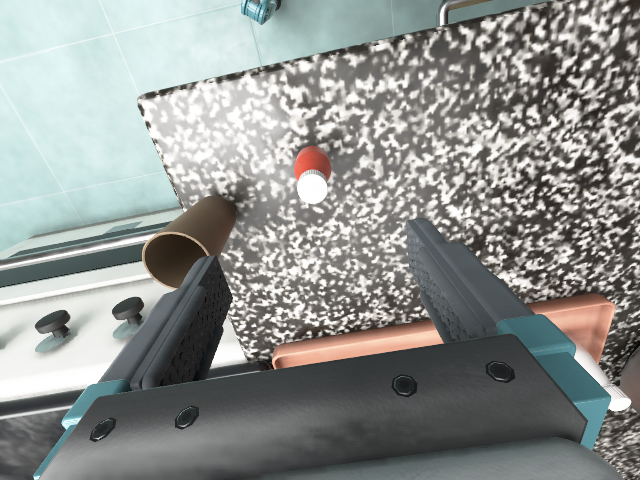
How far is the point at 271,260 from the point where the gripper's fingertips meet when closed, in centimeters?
22.6

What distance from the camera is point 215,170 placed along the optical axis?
32.1 cm

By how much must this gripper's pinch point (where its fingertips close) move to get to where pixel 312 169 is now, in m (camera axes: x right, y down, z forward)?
(-0.003, -0.068, 0.087)

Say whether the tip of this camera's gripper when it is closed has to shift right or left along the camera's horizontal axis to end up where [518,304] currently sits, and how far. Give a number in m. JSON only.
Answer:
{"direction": "right", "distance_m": 0.057}

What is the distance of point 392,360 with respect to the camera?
0.062 meters

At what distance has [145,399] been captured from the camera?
0.213 ft

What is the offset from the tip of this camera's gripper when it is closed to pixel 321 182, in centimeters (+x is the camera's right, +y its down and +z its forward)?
(0.4, -5.5, 7.4)

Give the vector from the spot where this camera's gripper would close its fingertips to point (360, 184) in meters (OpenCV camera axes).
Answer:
(0.048, -0.073, 0.178)

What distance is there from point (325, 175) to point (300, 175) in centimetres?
2.3

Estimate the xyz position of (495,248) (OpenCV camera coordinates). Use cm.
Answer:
(21.9, 1.1, 37.0)

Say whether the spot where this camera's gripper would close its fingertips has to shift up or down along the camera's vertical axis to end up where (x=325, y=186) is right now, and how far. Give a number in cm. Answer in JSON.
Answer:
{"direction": "up", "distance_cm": 5.2}

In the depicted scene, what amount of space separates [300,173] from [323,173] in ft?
0.073

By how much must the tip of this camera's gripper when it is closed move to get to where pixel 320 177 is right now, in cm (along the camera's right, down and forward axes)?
(0.3, -5.8, 7.2)

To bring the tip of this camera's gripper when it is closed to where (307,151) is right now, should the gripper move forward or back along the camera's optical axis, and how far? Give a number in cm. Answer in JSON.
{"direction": "forward", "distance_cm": 12.8}

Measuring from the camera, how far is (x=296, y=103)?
29.3 centimetres

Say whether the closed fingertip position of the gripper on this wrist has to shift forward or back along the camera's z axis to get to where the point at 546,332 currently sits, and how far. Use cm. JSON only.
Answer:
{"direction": "back", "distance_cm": 8.3}

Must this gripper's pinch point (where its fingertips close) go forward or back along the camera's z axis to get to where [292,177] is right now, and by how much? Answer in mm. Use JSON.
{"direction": "forward", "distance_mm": 173}

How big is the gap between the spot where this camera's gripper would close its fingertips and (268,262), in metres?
0.228

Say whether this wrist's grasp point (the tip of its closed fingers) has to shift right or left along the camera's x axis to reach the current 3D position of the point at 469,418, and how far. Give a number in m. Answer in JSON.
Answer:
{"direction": "right", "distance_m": 0.027}

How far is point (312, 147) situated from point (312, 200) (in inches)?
3.54
